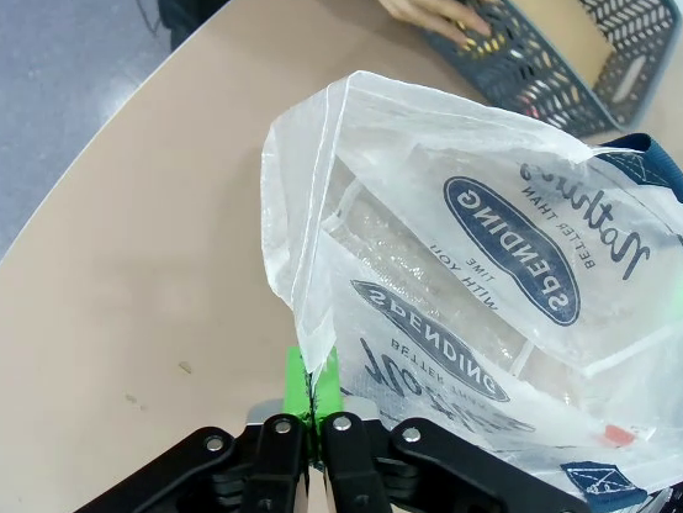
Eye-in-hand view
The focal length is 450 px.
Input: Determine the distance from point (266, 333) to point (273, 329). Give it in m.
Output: About 0.006 metres.
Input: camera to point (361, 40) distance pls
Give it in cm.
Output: Somewhere near 37.5 centimetres.
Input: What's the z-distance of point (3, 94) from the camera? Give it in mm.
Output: Approximately 1063 millimetres.
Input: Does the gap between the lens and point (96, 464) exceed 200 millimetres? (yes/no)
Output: Yes
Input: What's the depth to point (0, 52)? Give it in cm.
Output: I'd say 105.1 centimetres.
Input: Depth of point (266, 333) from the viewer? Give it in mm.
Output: It's 369 millimetres away.
